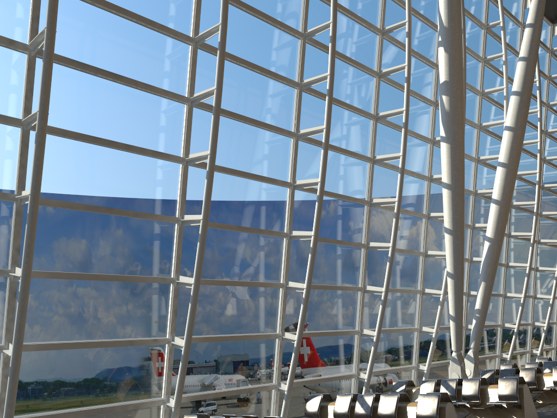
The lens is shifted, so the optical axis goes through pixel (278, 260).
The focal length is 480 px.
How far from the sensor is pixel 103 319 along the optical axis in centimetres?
808

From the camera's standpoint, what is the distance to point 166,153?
28.3 feet

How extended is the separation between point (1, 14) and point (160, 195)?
3.48 m

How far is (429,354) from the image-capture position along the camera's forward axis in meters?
13.8

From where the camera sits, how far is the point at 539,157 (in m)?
17.0

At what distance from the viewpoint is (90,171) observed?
784 centimetres

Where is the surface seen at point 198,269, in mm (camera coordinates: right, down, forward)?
(-1373, 138, 8261)

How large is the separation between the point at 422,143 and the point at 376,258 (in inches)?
154

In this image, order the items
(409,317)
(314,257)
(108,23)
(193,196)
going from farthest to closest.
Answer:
(409,317) → (314,257) → (193,196) → (108,23)

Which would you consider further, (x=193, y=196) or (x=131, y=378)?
(x=193, y=196)

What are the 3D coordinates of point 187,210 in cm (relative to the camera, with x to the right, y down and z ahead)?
(-171, -96, 905)

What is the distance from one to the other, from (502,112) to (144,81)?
1380cm

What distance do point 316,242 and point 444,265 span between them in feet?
22.1

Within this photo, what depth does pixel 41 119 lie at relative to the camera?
6413 millimetres

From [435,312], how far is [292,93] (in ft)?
26.6

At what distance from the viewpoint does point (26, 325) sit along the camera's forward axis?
7317 mm

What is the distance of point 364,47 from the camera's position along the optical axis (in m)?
12.2

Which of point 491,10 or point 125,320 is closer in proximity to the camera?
point 125,320

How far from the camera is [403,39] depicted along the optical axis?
13.2 m

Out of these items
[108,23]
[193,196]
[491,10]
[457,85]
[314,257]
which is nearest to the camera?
[108,23]

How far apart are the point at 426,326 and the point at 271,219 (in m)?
6.82

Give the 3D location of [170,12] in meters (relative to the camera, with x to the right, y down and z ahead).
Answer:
(-1.95, -4.49, 8.66)

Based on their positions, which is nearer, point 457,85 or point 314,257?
point 314,257
